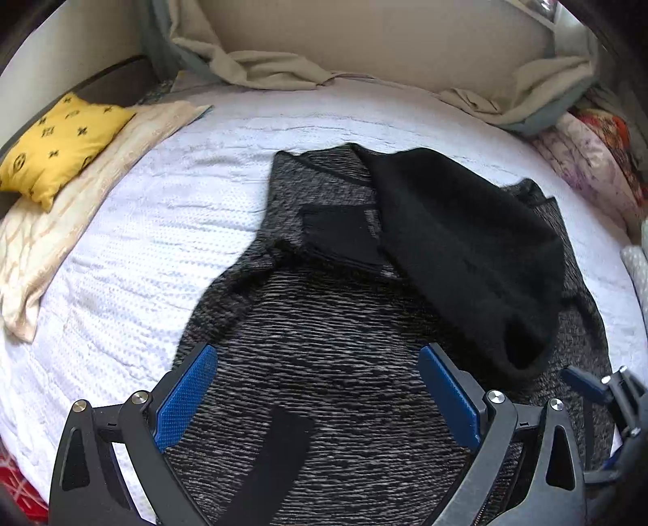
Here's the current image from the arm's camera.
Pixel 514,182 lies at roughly 13.0 in from the camera.
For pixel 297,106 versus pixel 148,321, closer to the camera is pixel 148,321.
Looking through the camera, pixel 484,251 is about 8.2 in away.
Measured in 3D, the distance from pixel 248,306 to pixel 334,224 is 4.3 in.
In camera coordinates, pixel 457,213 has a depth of 9.2 in.
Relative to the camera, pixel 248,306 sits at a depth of 7.7 in.
